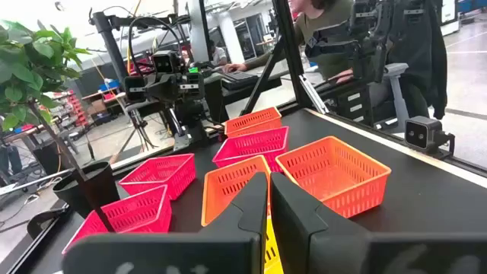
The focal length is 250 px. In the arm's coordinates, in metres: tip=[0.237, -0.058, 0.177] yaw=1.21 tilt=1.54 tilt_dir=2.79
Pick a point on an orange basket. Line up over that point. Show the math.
Orange basket: pixel (335, 172)
Spot straight below the gripper: below the image
Offset right in the image ≈ 0.101 m
Offset up in the image ≈ 0.312 m
Image right, in the arm's axes = (cos(yaw), sin(yaw)) = (cos(1.21), sin(1.21)) = (0.353, 0.936)
Image up, in the arm's axes = (-sin(yaw), cos(yaw)) = (-0.936, 0.353)
Move = offset right × image right + offset up × image up = 0.101 × (0.353, 0.936) + 0.312 × (-0.936, 0.353) = (-0.256, 0.205) m
New position = tip + move = (0.237, -0.058) + (-0.256, 0.205) = (-0.019, 0.147) m
Distance to move = √((-0.256)² + 0.205²) = 0.328 m
Lined up before moving (within 0.02 m)? 0.328 ≥ 0.02, so no
